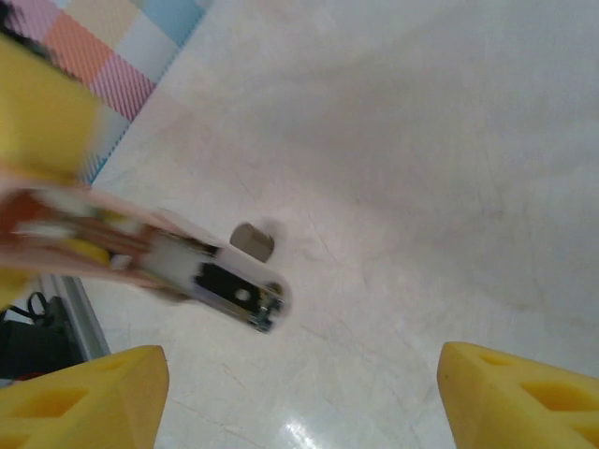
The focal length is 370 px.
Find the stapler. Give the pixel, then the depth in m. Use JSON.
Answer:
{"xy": [225, 285], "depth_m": 0.132}

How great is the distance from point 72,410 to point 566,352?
7.67 inches

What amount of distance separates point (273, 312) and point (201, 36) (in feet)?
2.020

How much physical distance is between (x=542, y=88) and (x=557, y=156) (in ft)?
0.169

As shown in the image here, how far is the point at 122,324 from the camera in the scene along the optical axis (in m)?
0.401

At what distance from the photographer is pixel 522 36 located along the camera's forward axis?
248 millimetres

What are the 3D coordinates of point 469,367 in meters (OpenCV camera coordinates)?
(0.037, 0.030, 0.077)

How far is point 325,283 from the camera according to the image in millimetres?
262

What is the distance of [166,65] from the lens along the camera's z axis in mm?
710

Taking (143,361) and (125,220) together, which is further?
(125,220)

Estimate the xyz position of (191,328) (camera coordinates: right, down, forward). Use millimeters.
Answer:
(-93, 92, 328)

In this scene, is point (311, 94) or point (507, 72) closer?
point (507, 72)

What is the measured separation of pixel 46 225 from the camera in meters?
0.083

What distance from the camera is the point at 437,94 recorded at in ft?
0.891

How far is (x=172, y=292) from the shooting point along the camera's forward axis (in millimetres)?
127

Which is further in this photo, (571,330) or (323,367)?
(323,367)

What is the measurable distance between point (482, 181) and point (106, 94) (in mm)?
671

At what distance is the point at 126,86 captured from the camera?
0.681 meters
